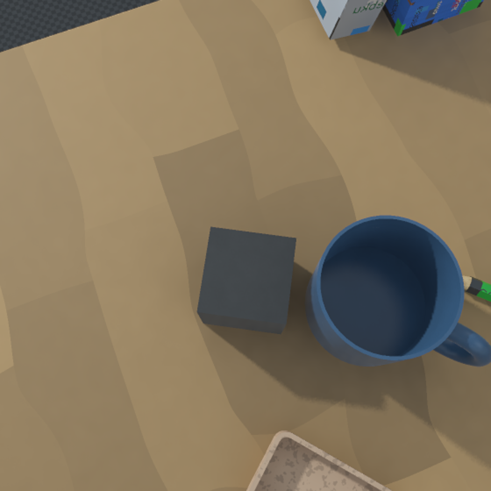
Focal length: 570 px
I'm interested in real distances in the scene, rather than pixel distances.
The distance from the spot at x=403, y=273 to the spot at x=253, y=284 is 98 millimetres.
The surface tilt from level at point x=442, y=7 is 90 degrees.
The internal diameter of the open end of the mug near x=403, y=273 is 68 millimetres.
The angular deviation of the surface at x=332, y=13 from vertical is 11 degrees.
